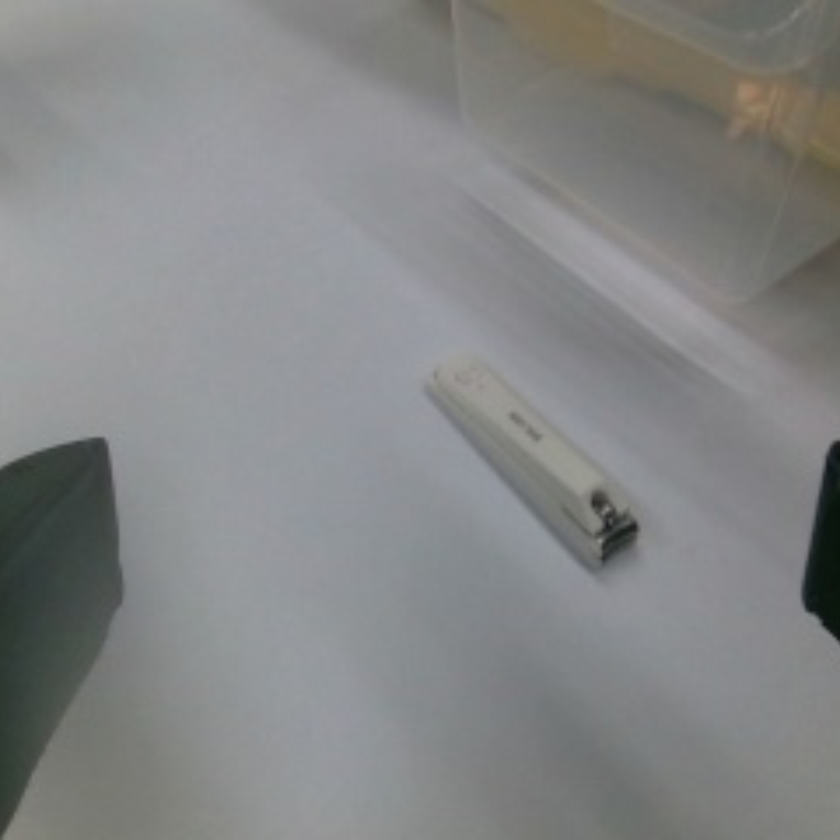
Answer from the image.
- camera-to-white nail clipper distance (inches): 6.7
- the white nail clipper breadth (inches): 0.7
- length (the white nail clipper) (inches): 2.6
